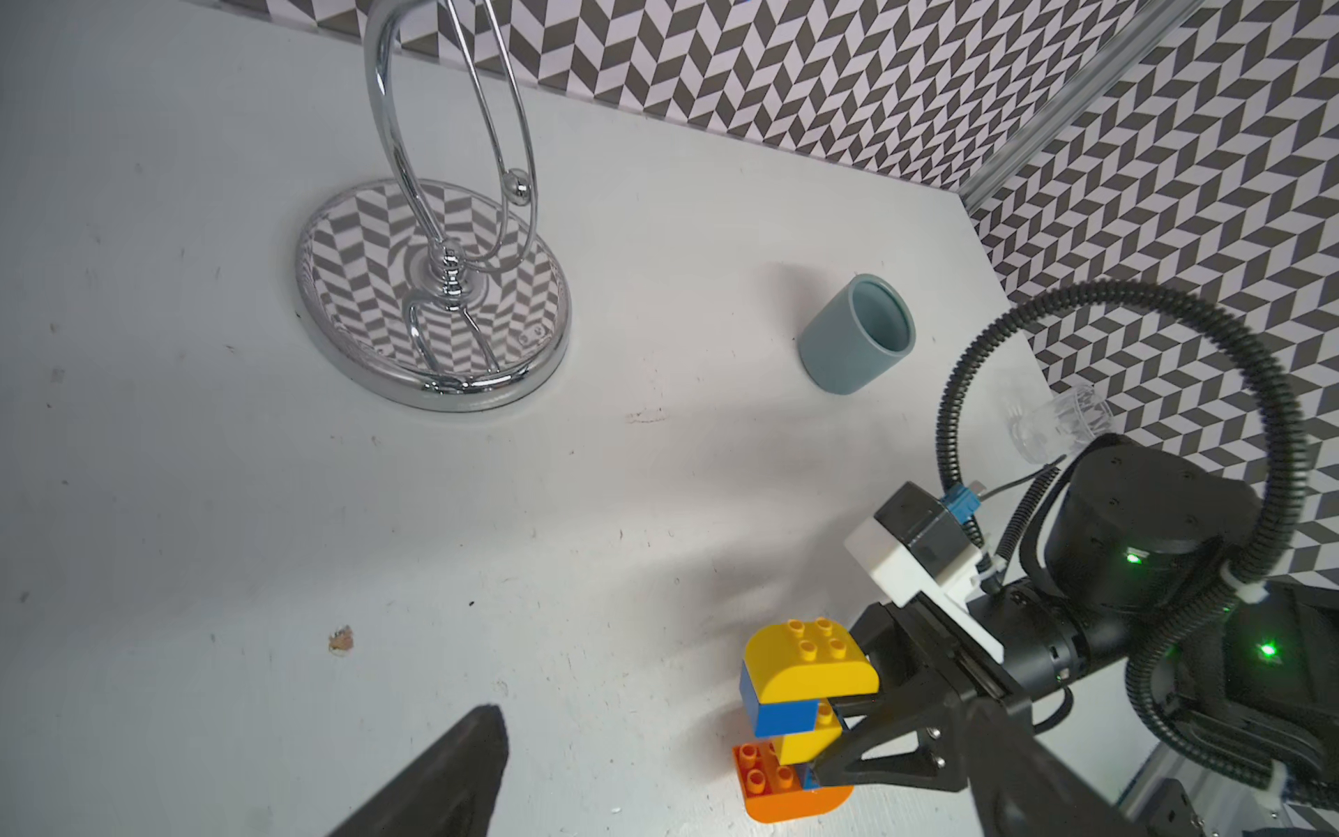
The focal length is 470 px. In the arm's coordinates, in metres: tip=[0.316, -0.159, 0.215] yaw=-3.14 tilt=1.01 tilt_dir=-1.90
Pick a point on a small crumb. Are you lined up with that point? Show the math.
Small crumb: pixel (339, 639)
Going straight down, the gripper lands at: (537, 698)
Gap right in the picture ≈ -0.096 m
Gap up in the picture ≈ 0.024 m
Picture right, in the arm's axes = (cos(yaw), sin(yaw)) = (cos(-3.14), sin(-3.14)) = (-1.000, -0.002)
Picture up, in the arm's axes = (-sin(yaw), cos(yaw)) = (0.002, -1.000)
Move = gap right * picture right + gap up * picture up = -0.096 * (-1.000, -0.002) + 0.024 * (0.002, -1.000) = (0.096, -0.024) m
Target = tip + move = (0.316, -0.159) + (0.096, -0.024) = (0.412, -0.183) m
Length of the move = sqrt(0.096^2 + (-0.024)^2) = 0.099 m
Lined up (within 0.02 m)? 0.099 >= 0.02, so no
